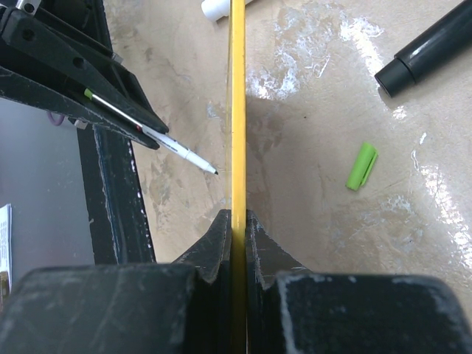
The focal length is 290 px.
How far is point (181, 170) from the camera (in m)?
0.366
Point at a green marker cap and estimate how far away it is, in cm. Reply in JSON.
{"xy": [361, 169], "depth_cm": 25.0}
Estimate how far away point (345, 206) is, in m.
0.261
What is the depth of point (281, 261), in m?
0.082
